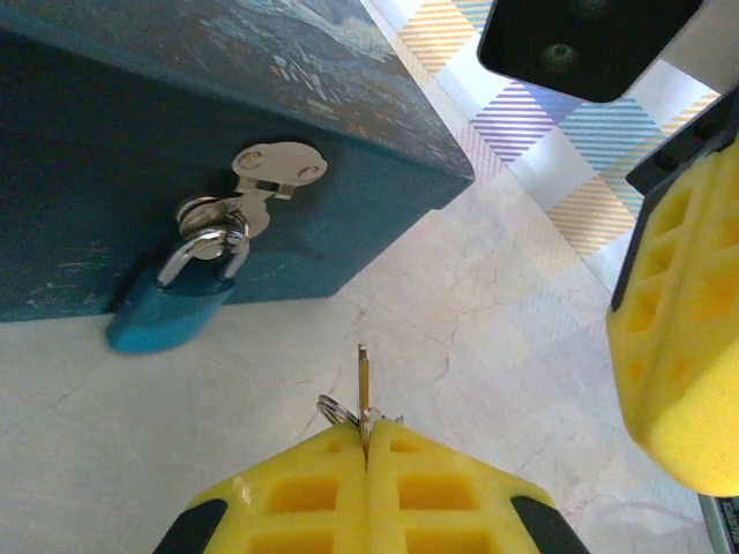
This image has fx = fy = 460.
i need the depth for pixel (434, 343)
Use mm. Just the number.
221
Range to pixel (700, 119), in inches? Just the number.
4.4
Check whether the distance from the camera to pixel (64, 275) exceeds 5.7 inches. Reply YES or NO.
NO
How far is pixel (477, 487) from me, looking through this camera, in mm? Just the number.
66
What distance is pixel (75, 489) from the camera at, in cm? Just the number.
9.2
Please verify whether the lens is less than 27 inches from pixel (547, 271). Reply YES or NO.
YES
